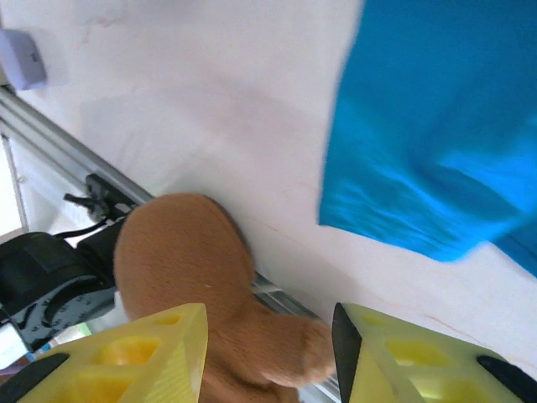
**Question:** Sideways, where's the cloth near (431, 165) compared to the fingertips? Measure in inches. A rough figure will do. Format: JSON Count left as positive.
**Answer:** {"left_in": -3}

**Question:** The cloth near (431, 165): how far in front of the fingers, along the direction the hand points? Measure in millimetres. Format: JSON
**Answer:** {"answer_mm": 91}

